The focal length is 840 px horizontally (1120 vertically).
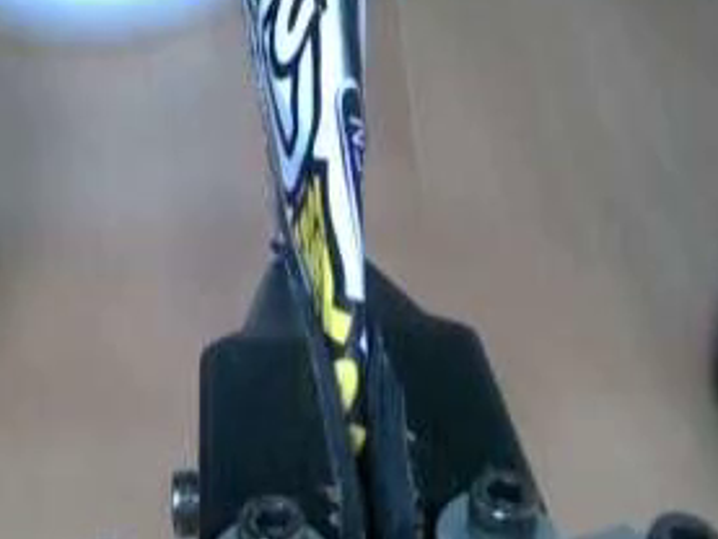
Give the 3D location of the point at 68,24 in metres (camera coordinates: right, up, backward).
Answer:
(-0.221, 0.141, -0.618)

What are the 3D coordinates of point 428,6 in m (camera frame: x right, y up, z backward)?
(0.047, 0.137, -0.600)

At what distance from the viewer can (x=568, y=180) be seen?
1.547ft

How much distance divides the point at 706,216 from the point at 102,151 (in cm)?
34.0

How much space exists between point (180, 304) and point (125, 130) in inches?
5.58

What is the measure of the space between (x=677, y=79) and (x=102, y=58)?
0.375 meters

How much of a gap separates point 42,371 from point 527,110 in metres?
0.300

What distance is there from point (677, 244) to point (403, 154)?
148 mm

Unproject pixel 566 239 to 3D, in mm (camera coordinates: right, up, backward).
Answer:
(103, 11, -443)

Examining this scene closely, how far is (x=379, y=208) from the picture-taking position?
0.465 meters

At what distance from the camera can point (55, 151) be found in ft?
1.687

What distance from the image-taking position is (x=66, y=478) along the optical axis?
36.0 centimetres

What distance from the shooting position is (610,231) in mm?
444

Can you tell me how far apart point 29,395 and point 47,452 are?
0.034 meters

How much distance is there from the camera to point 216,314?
0.426 meters

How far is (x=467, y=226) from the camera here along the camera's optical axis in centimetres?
45.2

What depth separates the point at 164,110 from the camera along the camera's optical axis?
21.16 inches

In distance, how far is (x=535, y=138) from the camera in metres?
0.498
